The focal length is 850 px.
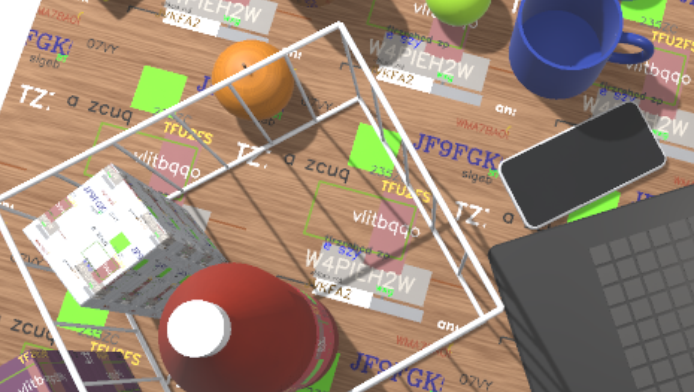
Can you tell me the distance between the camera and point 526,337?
2.404 ft

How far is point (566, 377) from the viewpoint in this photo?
72.3 centimetres

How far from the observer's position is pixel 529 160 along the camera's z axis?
76.7cm

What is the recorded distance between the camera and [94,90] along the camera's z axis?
0.825 meters

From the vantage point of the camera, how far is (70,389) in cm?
62.9

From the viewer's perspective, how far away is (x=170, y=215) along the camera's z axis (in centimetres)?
67.9

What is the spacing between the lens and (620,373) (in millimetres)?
719

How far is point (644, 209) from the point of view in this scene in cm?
74.4

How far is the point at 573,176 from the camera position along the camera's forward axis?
0.760 meters
